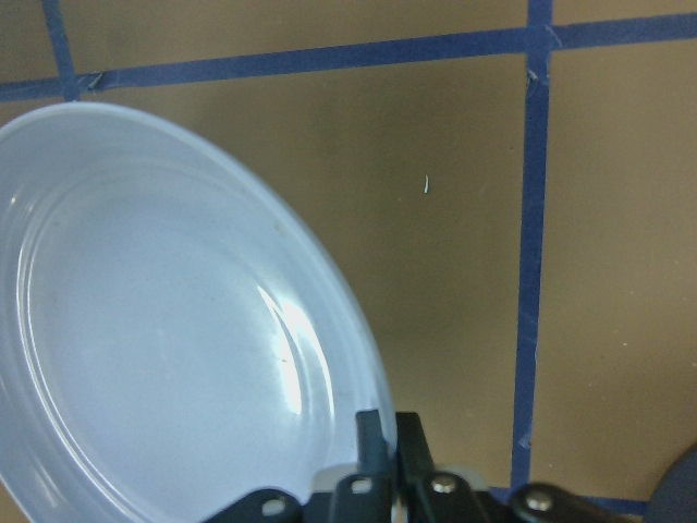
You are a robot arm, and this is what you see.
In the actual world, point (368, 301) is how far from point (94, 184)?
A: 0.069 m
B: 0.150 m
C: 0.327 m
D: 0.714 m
B

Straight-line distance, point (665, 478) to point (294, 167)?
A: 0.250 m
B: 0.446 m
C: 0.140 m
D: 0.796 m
A

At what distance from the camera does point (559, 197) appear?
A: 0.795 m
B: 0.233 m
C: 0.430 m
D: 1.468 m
B

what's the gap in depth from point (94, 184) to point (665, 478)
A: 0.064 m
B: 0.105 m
B

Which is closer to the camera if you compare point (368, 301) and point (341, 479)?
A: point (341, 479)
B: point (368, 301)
A

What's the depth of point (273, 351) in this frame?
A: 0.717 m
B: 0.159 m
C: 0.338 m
B

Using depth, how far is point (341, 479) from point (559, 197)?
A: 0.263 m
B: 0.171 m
B

